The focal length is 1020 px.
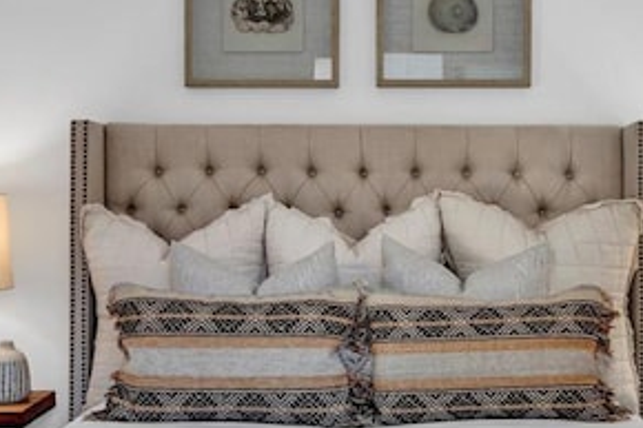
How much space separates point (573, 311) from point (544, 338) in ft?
0.39

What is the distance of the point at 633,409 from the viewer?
2935mm

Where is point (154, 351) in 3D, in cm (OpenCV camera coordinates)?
(-44, 36, 271)

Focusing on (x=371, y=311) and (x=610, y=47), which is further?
(x=610, y=47)

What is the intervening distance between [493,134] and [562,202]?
33cm

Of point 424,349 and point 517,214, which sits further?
point 517,214

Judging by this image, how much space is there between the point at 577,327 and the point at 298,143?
3.94 feet

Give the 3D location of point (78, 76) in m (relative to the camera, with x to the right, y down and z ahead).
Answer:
(-0.84, -0.47, 3.56)

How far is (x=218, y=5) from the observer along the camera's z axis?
3525 mm

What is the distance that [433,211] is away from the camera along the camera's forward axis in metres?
3.25

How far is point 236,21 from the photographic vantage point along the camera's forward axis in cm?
352

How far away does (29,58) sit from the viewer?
3.57 metres

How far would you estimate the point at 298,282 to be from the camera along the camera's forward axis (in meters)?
2.98

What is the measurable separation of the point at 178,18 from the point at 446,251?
123 centimetres

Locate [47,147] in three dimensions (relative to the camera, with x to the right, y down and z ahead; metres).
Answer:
(-0.95, -0.23, 3.57)

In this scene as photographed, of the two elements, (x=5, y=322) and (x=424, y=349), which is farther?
(x=5, y=322)

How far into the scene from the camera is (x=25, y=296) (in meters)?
3.58

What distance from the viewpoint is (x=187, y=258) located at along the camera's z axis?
3069 millimetres

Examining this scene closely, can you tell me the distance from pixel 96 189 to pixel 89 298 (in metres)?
0.36

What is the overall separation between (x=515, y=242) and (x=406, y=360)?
0.69 m

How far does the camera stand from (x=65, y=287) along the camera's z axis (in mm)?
3563
